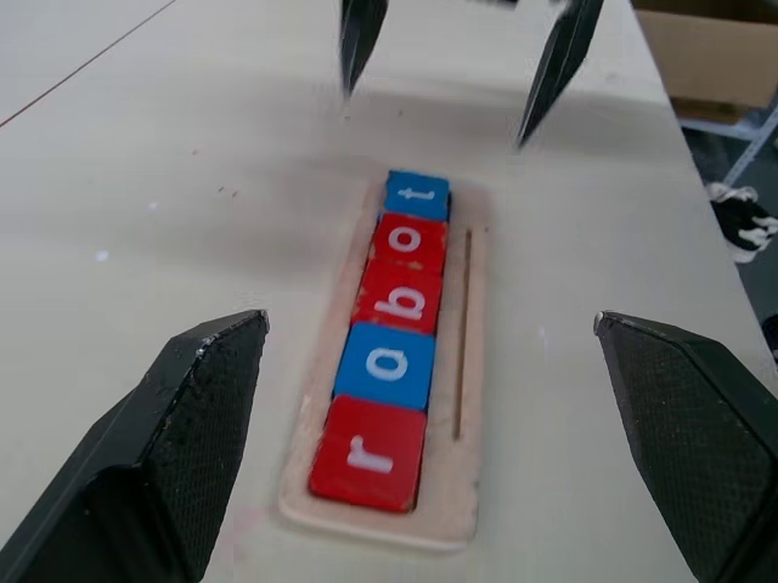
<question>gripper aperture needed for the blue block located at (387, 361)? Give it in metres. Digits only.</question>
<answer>0.031</answer>
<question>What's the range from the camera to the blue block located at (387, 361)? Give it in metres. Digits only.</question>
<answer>0.168</answer>
